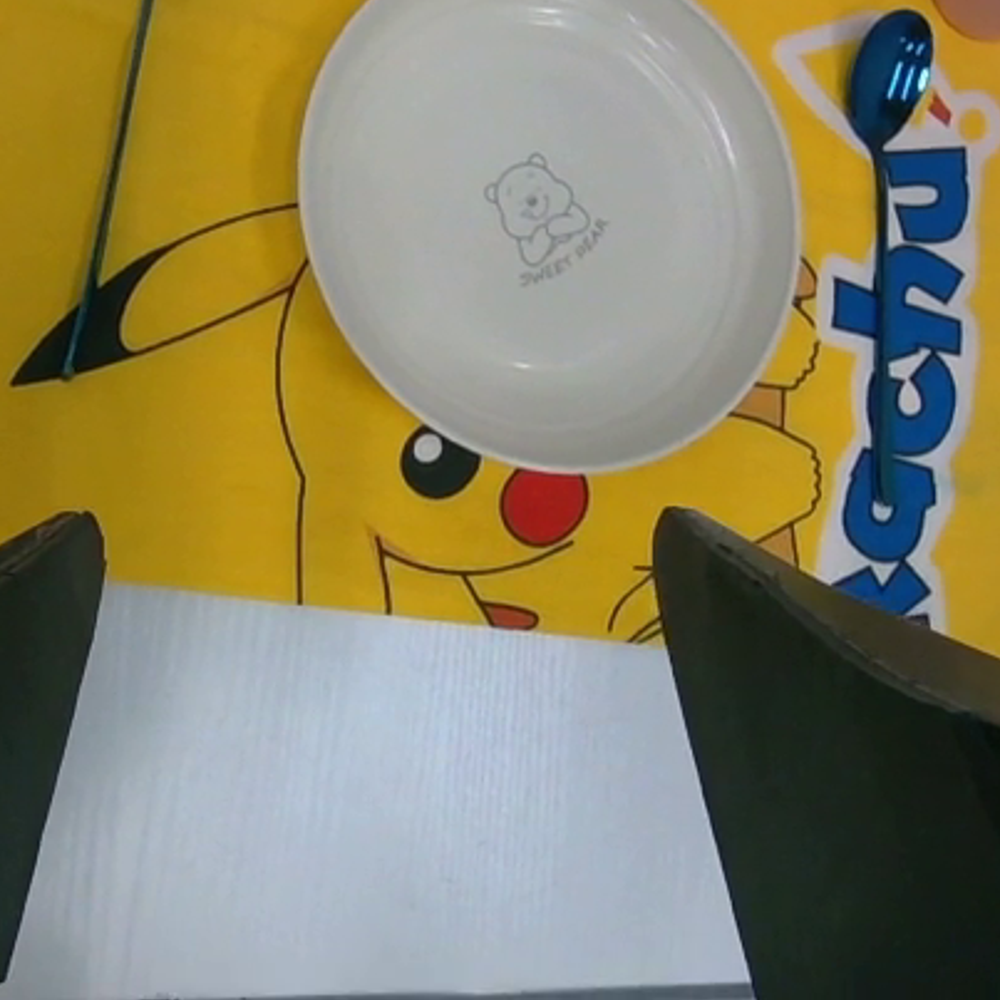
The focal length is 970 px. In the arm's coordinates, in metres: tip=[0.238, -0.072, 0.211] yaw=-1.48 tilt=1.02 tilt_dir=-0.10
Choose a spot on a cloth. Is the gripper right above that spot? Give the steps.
Cloth: pixel (236, 455)
Spot straight below the gripper: (220, 527)
Gap right in the image ≈ 0.005 m
Gap up in the image ≈ 0.026 m
Image right, in the arm's axes = (cos(yaw), sin(yaw)) = (cos(-1.48), sin(-1.48)) = (0.091, -0.996)
Image up, in the arm's axes = (-sin(yaw), cos(yaw)) = (0.996, 0.091)
Move = gap right × image right + gap up × image up = 0.005 × (0.091, -0.996) + 0.026 × (0.996, 0.091) = (0.026, -0.003) m
Target = tip + move = (0.238, -0.072) + (0.026, -0.003) = (0.264, -0.075) m
Distance to move = √(0.026² + (-0.003)²) = 0.026 m
Lined up (within 0.02 m)? 0.026 ≥ 0.02, so no
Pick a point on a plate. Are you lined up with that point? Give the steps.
Plate: pixel (549, 209)
Spot straight below the gripper: (220, 527)
Gap right in the image ≈ 0.123 m
Gap up in the image ≈ 0.121 m
Image right, in the arm's axes = (cos(yaw), sin(yaw)) = (cos(-1.48), sin(-1.48)) = (0.091, -0.996)
Image up, in the arm's axes = (-sin(yaw), cos(yaw)) = (0.996, 0.091)
Move = gap right × image right + gap up × image up = 0.123 × (0.091, -0.996) + 0.121 × (0.996, 0.091) = (0.132, -0.111) m
Target = tip + move = (0.238, -0.072) + (0.132, -0.111) = (0.370, -0.183) m
Distance to move = √(0.132² + (-0.111)²) = 0.172 m
Lined up (within 0.02 m)? 0.172 ≥ 0.02, so no
